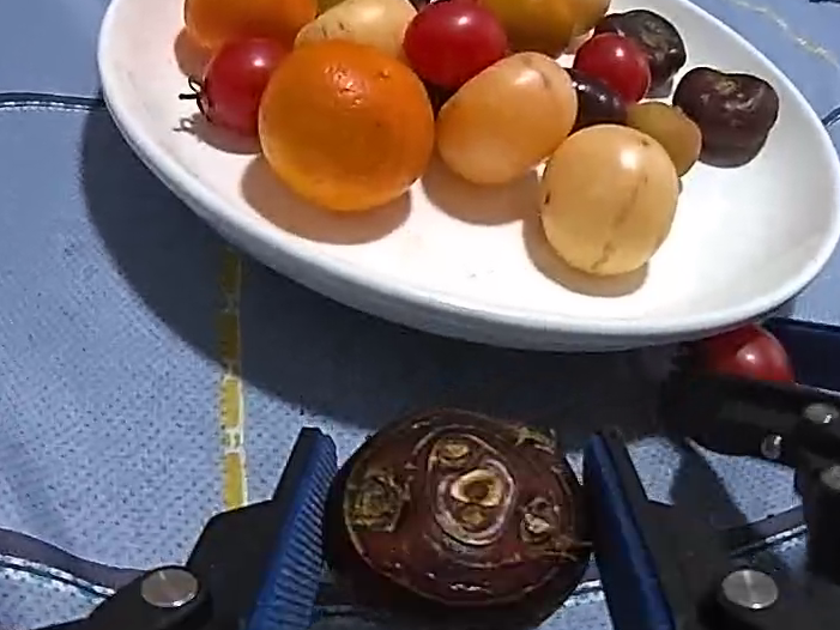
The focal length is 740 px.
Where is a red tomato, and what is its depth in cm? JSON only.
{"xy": [617, 60], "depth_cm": 25.6}
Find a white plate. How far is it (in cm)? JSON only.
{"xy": [457, 260], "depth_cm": 19.8}
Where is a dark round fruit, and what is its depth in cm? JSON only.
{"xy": [457, 519], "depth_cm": 10.4}
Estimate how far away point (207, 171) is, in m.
0.196
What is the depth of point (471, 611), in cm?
10.0
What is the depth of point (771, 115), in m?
0.261
